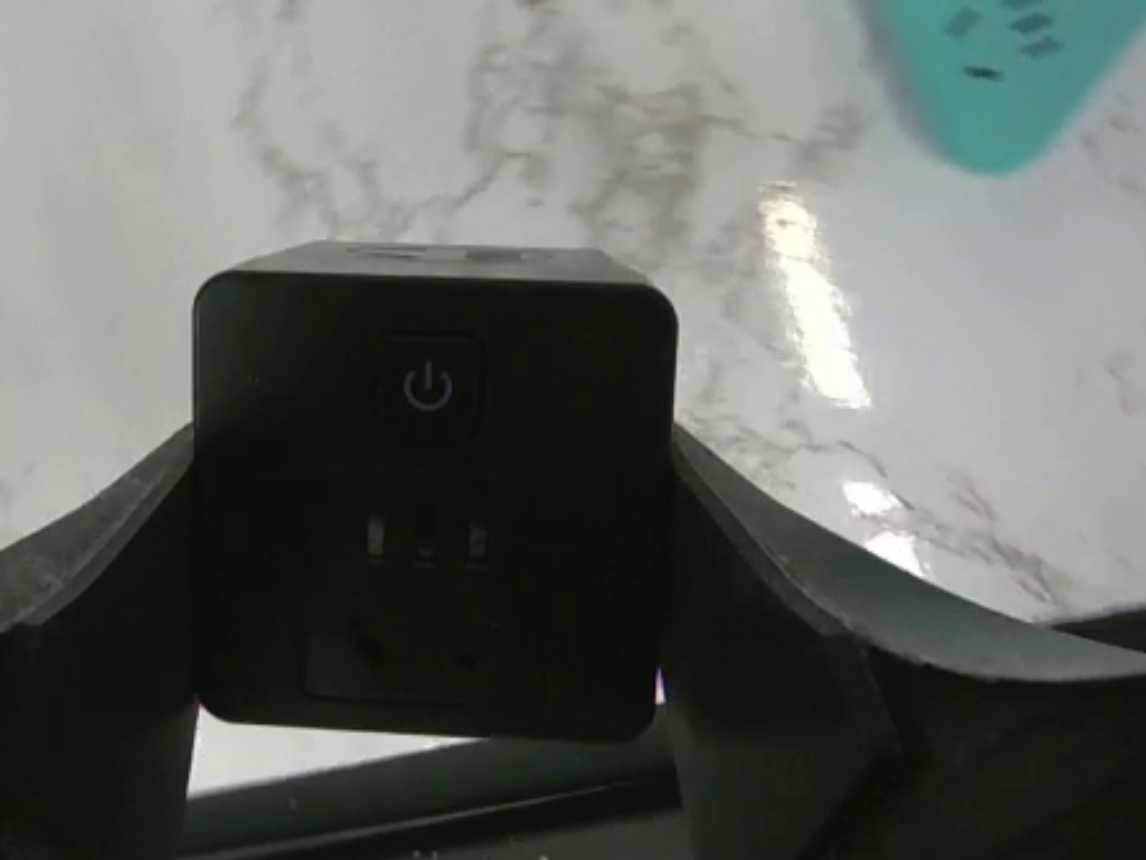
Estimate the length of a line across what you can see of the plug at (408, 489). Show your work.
Actual size: about 5.7 cm
Edge pixels: (195, 483), (667, 497)
Apparent size = sqrt((667 - 195)^2 + (497 - 483)^2) = 472 px
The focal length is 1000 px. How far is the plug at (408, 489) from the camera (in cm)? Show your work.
Distance = focal length * actual size / apparent size = 1000 * 5.7 / 472 = 12.1 cm
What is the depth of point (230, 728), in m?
0.36
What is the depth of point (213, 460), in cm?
12.2
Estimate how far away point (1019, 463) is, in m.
0.29
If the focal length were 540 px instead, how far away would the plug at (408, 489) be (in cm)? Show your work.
Distance = focal length * actual size / apparent size = 540 * 5.7 / 472 = 6.5 cm
